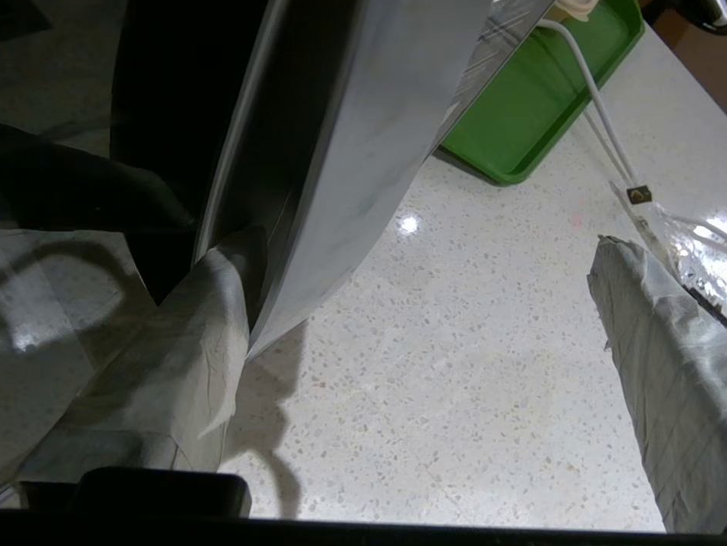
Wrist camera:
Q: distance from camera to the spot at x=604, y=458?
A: 32.9 centimeters
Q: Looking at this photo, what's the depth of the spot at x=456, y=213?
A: 36.1 centimeters
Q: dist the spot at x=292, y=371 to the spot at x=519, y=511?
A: 16.0 centimeters
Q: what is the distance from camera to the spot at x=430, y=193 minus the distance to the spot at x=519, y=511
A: 7.0 centimeters
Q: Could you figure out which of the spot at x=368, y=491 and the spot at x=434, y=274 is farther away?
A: the spot at x=434, y=274
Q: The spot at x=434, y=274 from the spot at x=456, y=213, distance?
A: 5.7 centimeters
